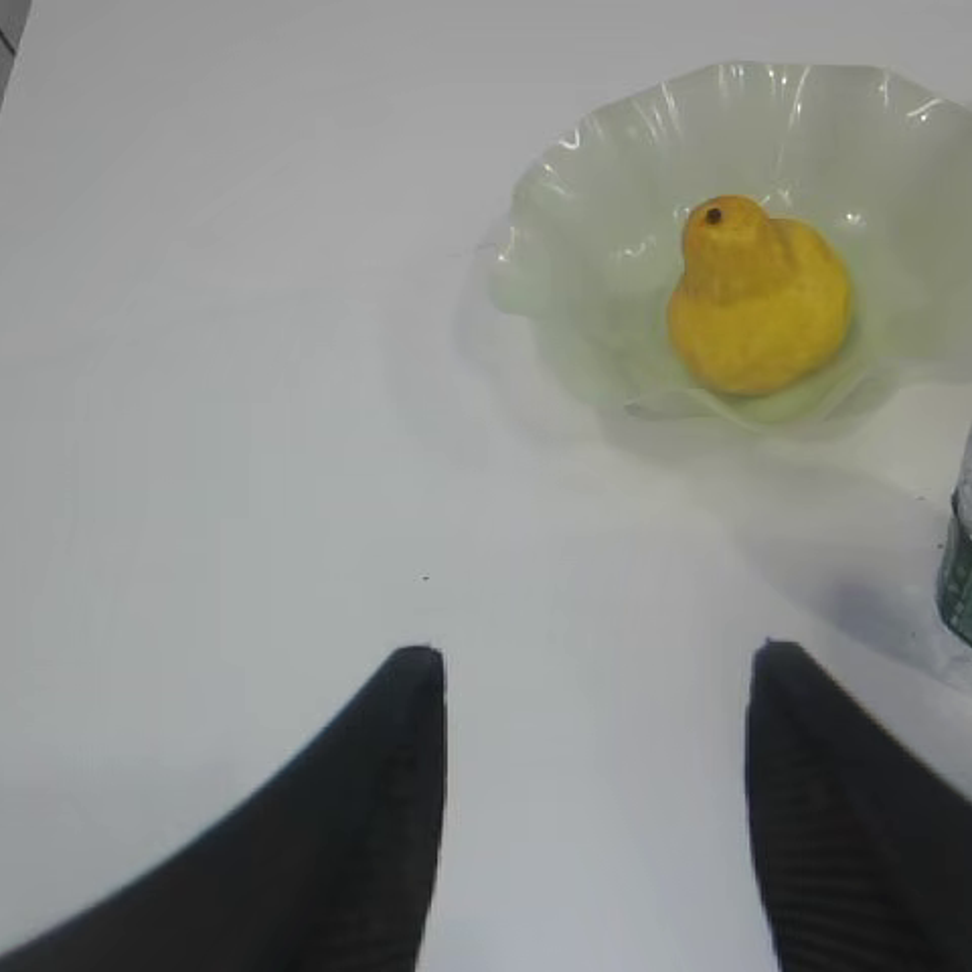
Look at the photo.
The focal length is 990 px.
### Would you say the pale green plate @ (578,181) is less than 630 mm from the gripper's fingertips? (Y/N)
Y.

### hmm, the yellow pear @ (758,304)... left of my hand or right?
Right.

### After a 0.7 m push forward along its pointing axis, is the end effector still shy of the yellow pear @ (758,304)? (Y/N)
N.

